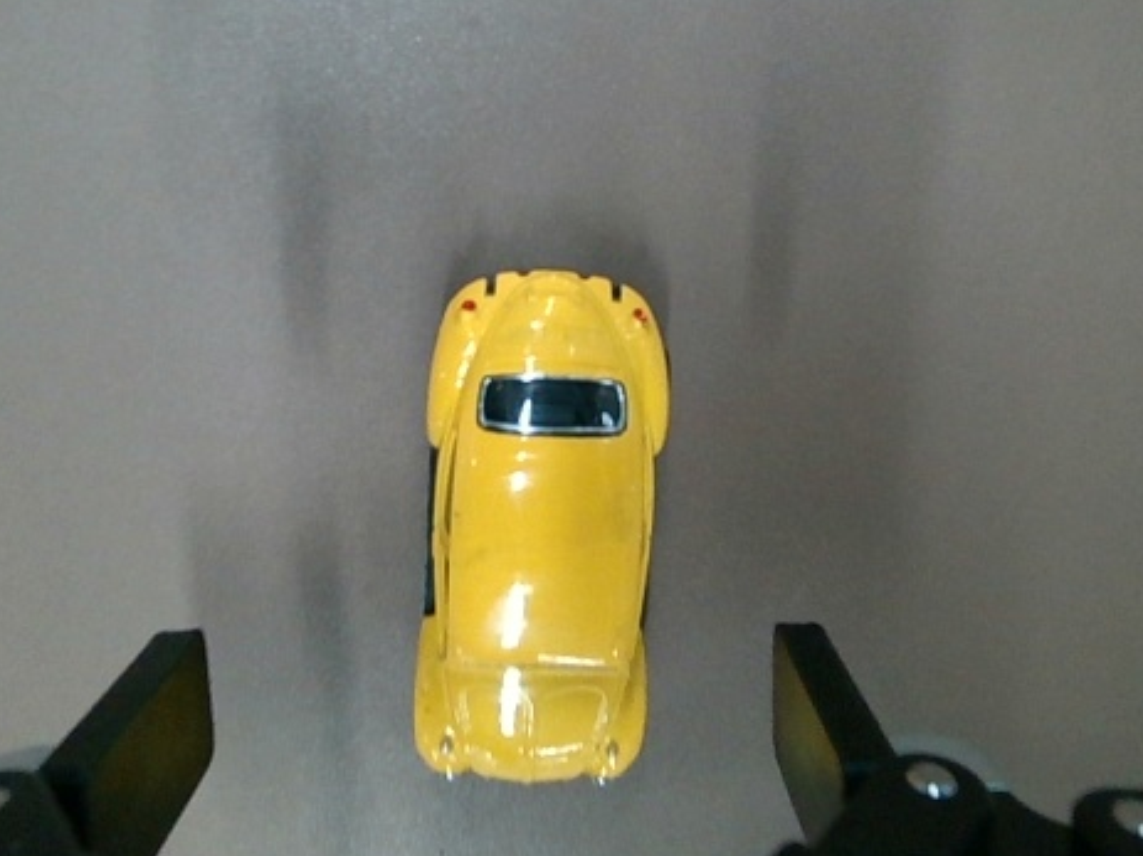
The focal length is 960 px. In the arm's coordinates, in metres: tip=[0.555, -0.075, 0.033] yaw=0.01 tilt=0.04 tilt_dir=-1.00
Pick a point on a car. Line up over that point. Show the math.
Car: pixel (534, 524)
Going straight down, the gripper lands at: (498, 593)
Offset right in the image ≈ 0.007 m
Offset up in the image ≈ 0.013 m
Image right, in the arm's axes = (cos(yaw), sin(yaw)) = (cos(0.01), sin(0.01)) = (1.000, 0.010)
Image up, in the arm's axes = (-sin(yaw), cos(yaw)) = (-0.010, 1.000)
Move = offset right × image right + offset up × image up = 0.007 × (1.000, 0.010) + 0.013 × (-0.010, 1.000) = (0.007, 0.013) m
Target = tip + move = (0.555, -0.075) + (0.007, 0.013) = (0.562, -0.062) m
Distance to move = √(0.007² + 0.013²) = 0.015 m
Lined up before the move (within 0.02 m)? 0.015 < 0.02, so yes
